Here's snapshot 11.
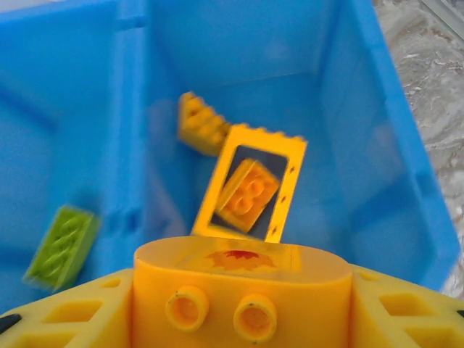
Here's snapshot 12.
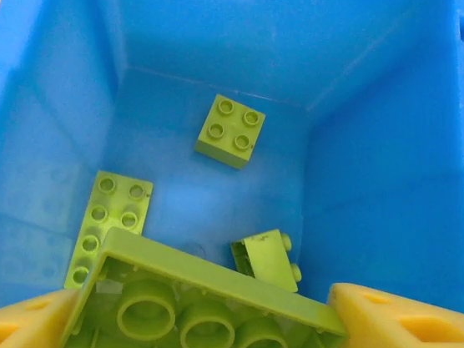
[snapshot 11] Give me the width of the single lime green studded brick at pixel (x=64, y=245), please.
About 3.9 centimeters.

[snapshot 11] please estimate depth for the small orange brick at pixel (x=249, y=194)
About 21.5 centimeters.

